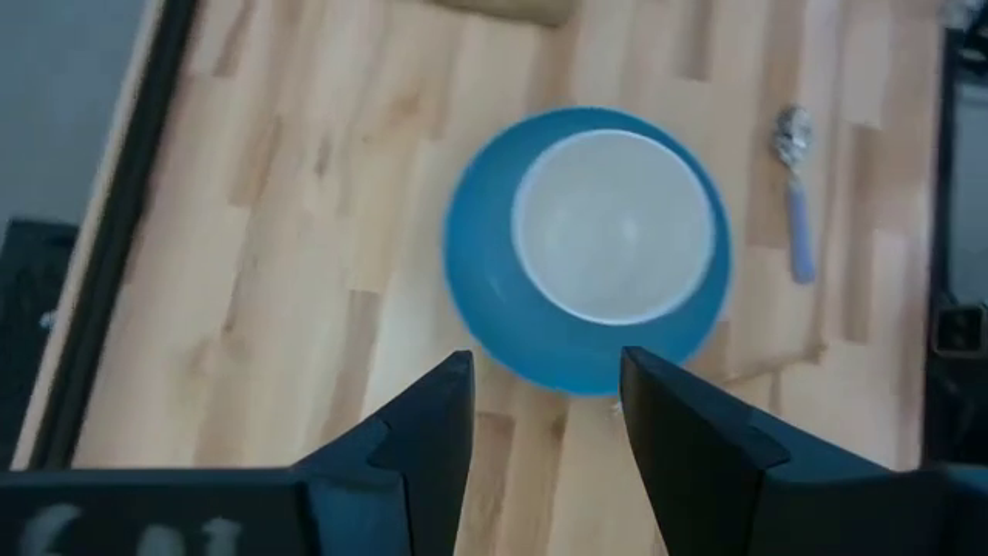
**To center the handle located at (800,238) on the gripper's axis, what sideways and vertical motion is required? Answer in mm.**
The sideways and vertical offset from the gripper's axis to the handle located at (800,238) is 268 millimeters to the right and 62 millimeters down.

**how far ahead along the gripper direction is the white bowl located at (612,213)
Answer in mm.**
Looks like 321 millimeters.

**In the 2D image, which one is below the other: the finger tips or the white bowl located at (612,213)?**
The finger tips appear below the white bowl located at (612,213) in the 2D image.

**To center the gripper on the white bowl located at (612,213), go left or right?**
Going by the photo, right.

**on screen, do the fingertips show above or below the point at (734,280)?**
In the frame, the fingertips are below the point at (734,280).

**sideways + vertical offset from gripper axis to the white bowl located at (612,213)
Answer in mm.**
The in-plane displacement from the gripper axis to the white bowl located at (612,213) amounts to 84 millimeters to the right and 33 millimeters down.

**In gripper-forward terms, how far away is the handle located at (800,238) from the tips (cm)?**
Looks like 35.2 centimeters.

